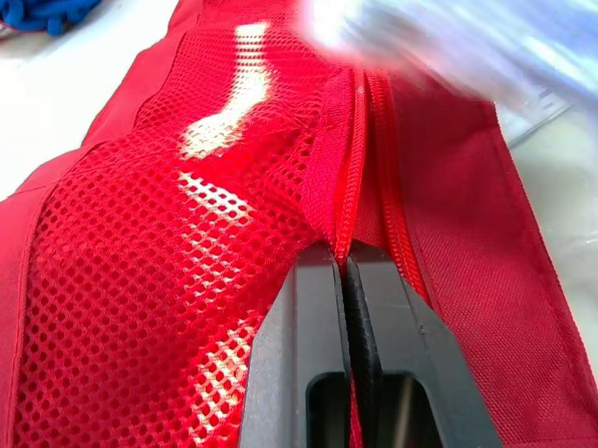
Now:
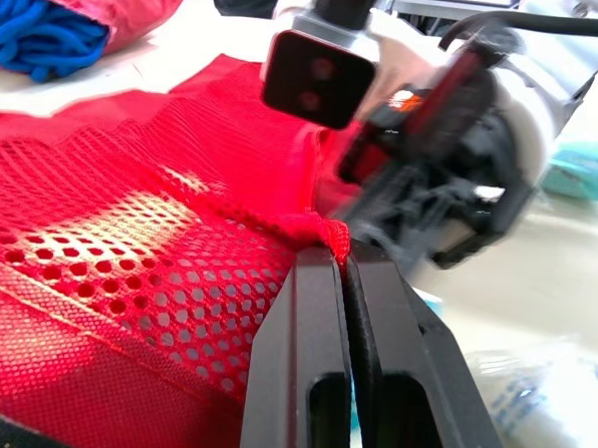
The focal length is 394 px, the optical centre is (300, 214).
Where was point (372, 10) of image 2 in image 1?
out of view
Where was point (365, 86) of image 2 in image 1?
out of view
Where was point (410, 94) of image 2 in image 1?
out of view
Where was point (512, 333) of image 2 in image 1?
out of view
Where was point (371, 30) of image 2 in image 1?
out of view
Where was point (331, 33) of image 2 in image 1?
out of view
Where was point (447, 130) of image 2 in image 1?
out of view
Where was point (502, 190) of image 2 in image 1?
out of view
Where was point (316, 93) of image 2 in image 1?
out of view
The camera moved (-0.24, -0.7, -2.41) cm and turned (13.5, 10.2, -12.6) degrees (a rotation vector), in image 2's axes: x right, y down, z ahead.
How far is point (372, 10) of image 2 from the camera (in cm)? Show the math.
In image 1: out of view, so can't triangulate
Depth by eye ≈ 13.6 cm
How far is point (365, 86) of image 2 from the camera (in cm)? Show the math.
In image 1: out of view, so can't triangulate
Depth by eye ≈ 14.4 cm
